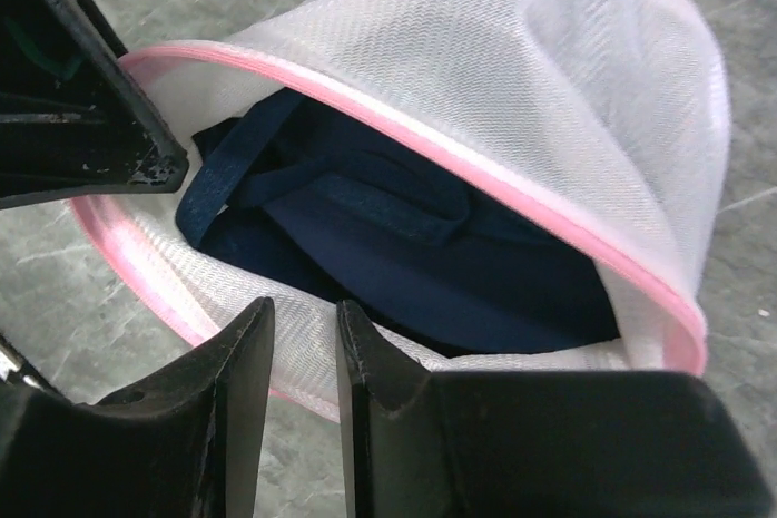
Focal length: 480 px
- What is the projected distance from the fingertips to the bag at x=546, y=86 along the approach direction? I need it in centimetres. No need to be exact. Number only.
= 3
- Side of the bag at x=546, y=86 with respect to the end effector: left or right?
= right
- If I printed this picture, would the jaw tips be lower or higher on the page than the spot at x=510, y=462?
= higher
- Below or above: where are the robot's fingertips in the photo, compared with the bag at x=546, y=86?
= below
